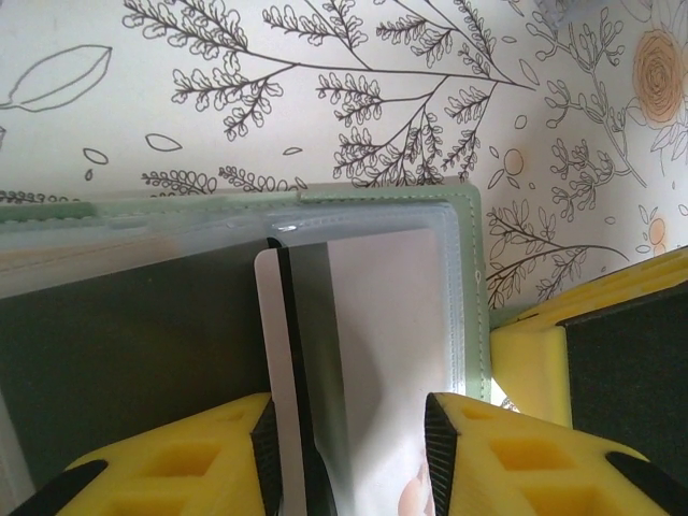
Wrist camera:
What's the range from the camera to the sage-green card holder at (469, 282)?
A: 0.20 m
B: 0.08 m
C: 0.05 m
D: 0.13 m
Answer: D
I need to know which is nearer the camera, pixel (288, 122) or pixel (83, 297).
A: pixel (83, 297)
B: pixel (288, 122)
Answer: A
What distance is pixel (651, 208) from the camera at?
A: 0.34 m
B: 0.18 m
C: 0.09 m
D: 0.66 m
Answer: B
